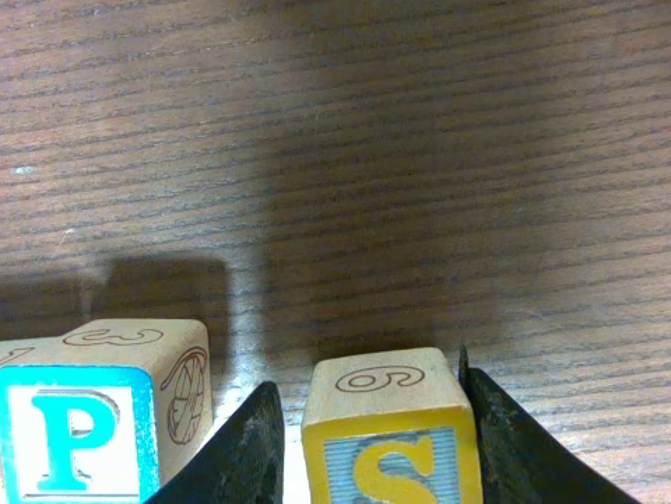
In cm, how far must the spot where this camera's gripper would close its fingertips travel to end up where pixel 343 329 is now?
2.3

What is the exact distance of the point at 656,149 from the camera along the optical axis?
0.329 ft

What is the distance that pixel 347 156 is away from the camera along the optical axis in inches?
4.17

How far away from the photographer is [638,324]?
0.11 meters

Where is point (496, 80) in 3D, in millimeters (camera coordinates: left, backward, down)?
(-37, -101, -39)

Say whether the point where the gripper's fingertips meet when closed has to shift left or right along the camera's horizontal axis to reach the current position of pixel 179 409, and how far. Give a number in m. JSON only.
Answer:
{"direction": "left", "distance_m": 0.037}

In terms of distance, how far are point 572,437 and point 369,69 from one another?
0.10 meters

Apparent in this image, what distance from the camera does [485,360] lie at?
110 millimetres

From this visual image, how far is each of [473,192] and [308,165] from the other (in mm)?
39

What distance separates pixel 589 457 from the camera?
11.1 centimetres

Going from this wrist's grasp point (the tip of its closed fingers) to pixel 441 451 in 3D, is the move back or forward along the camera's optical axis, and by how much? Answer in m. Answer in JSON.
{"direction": "back", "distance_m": 0.019}

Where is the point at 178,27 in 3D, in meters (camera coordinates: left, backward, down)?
(0.036, -0.105, -0.051)

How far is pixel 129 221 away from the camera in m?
0.11

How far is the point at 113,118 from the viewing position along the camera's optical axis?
109mm

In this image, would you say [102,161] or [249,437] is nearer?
[249,437]

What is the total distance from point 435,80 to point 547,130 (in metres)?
0.03

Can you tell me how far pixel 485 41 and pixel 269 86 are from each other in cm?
5.0

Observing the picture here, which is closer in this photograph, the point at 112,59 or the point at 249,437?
the point at 249,437

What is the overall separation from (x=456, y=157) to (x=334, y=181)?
0.095 ft

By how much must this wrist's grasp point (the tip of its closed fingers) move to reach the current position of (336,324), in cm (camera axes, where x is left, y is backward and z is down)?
(0.4, -1.6, -1.7)

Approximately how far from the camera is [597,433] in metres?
0.11

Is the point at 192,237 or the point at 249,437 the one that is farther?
the point at 192,237

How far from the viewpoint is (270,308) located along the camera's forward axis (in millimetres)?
112

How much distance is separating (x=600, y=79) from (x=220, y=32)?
8.7 centimetres

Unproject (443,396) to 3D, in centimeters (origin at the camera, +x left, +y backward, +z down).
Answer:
(-1.9, -7.9, 2.5)
